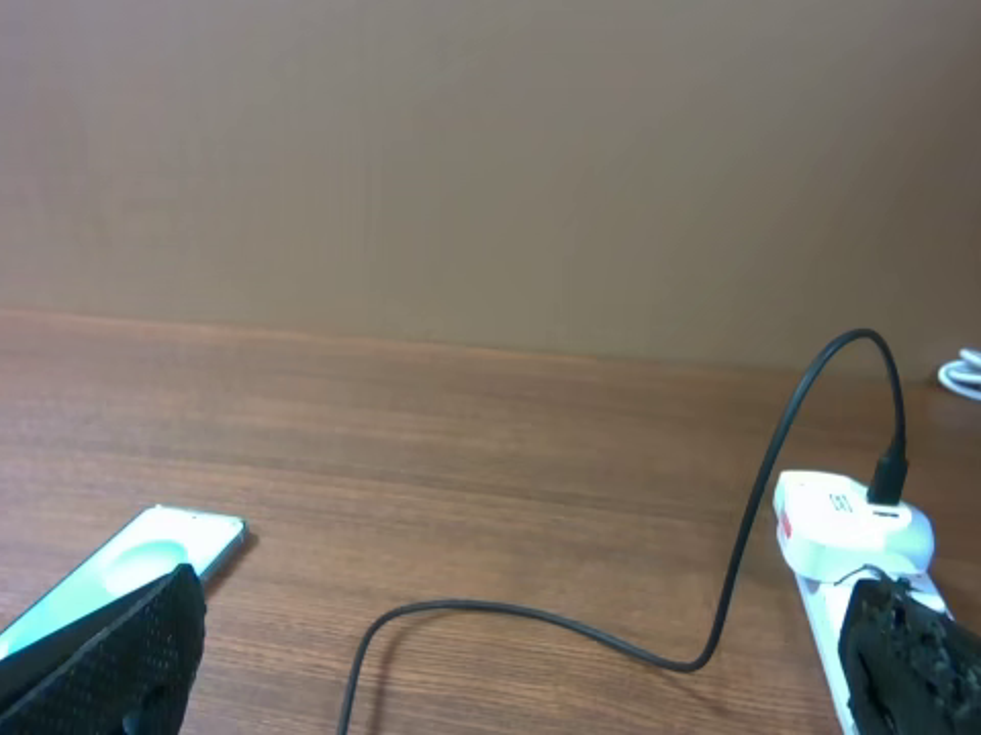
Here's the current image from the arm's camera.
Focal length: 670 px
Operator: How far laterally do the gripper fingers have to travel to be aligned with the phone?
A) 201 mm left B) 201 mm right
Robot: A
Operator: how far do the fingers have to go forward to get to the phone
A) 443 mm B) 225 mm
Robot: B
